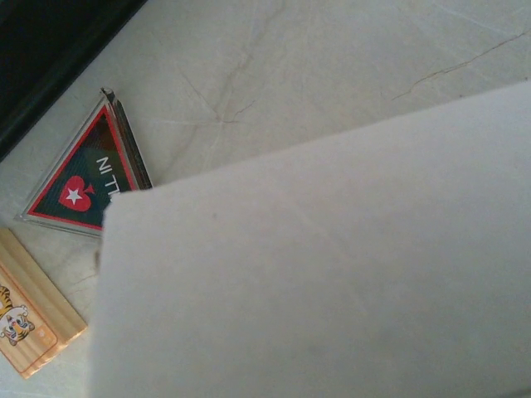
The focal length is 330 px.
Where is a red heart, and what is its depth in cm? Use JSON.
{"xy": [75, 198], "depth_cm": 13.5}
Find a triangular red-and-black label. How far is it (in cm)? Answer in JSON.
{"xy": [93, 173], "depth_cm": 13.2}
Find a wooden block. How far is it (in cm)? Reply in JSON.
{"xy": [39, 322], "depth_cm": 13.4}
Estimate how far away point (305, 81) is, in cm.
12.4
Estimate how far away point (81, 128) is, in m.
0.133
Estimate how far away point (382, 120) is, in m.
0.121
